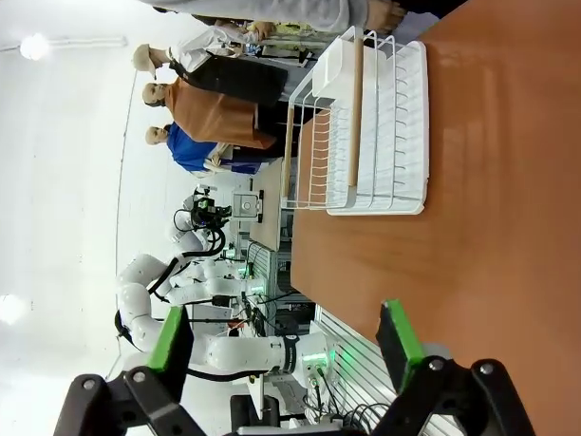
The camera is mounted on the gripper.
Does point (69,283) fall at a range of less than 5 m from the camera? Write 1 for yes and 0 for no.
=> 1
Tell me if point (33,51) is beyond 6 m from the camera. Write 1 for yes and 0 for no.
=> 0
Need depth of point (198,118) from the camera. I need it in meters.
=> 1.89 m
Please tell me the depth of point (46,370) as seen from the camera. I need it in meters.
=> 2.81 m
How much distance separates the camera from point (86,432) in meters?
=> 0.07 m
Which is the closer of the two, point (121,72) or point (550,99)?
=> Point (550,99)
